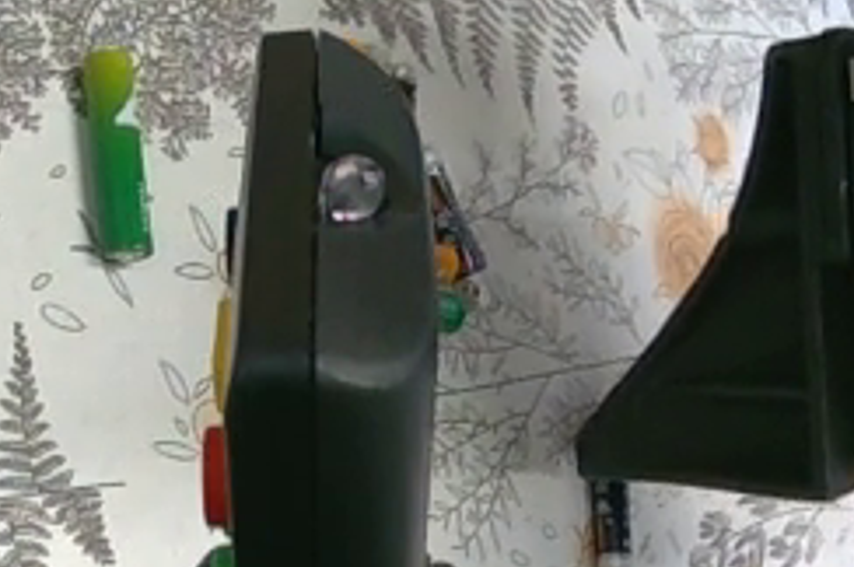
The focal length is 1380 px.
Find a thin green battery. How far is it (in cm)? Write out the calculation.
Pixel: (117, 197)
Edges: (102, 49), (124, 262)
Size in pixels = √((124 − 102)² + (262 − 49)²) = 214 px
Physical size ≈ 4.5 cm
Distance from the camera = focal length × physical size / size in pixels = 1380 × 4.5 / 214 = 29.0 cm
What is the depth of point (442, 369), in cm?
34.6
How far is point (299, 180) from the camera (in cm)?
9.5
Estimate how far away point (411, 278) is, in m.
0.088
